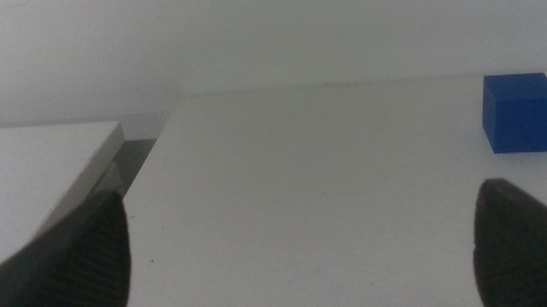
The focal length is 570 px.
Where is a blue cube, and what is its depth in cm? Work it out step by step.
Pixel: (519, 111)
Endpoints: (521, 74), (521, 151)
Size in pixels = 151 - 74 = 77 px
Physical size ≈ 6.9 cm
Distance from the camera = focal length * physical size / size in pixels = 570 * 6.9 / 77 = 51.1 cm
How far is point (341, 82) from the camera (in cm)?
64.6
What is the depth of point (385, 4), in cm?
60.6
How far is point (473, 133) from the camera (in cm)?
51.7
